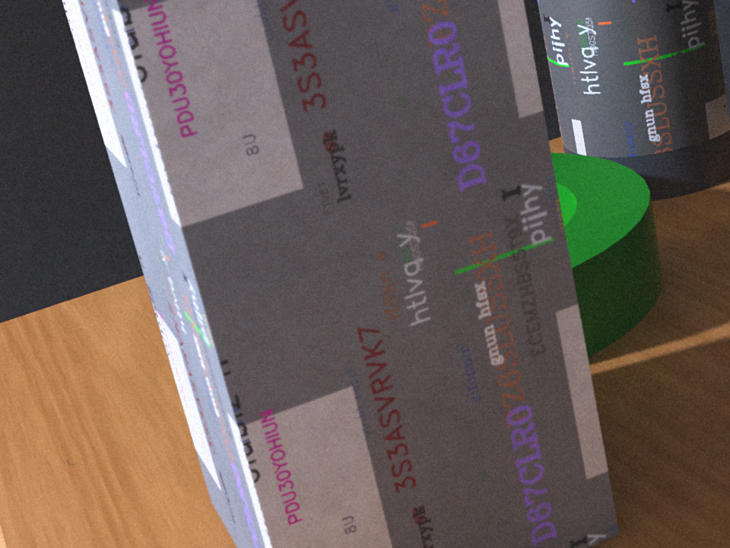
The additional distance from the camera to the surface at (x=599, y=408), beyond the surface at (x=441, y=25), is 9.0cm.
The additional distance from the camera to the surface at (x=670, y=180), beyond the surface at (x=215, y=167), is 20.8cm.
Measured point to point, the surface at (x=242, y=401) and the surface at (x=599, y=408) are 11.2cm apart.
Measured from the camera, the surface at (x=242, y=401) is 23.7cm away.
Looking through the camera, the surface at (x=153, y=157) is about 22.8cm away.
Seen from the camera, the surface at (x=496, y=186) lies at a depth of 24.2cm.
Measured point to point, the surface at (x=153, y=157) and the surface at (x=670, y=180) are 24.0cm apart.
